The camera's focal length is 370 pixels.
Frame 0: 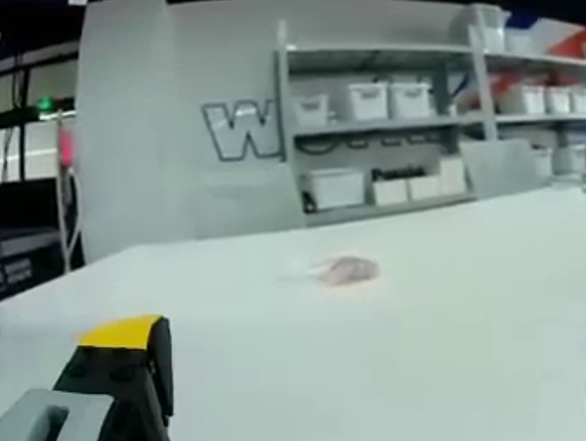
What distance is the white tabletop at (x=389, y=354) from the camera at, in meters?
Around 0.27 meters.
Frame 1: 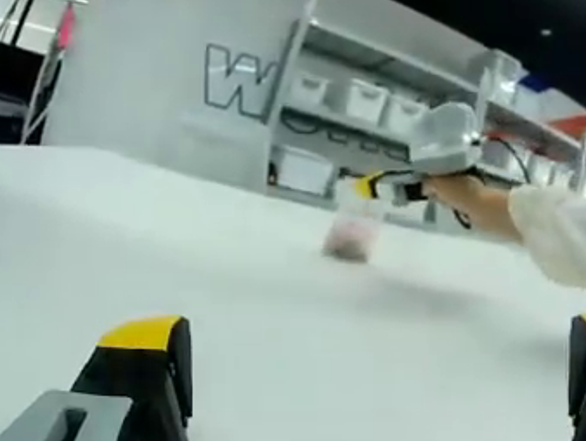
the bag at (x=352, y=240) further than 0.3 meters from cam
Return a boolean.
True
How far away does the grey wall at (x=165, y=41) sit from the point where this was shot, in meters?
Around 2.52 meters.
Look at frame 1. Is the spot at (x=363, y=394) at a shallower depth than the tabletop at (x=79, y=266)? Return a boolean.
True
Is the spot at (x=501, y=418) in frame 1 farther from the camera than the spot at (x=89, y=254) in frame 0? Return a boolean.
False
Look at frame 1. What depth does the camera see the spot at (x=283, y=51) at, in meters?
Around 2.76 meters.
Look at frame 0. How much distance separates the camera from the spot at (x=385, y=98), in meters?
Around 2.07 meters.
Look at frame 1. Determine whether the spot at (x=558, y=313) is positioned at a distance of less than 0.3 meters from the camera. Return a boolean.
False
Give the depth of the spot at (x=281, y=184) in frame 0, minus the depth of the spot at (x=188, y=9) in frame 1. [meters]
-0.53 meters.
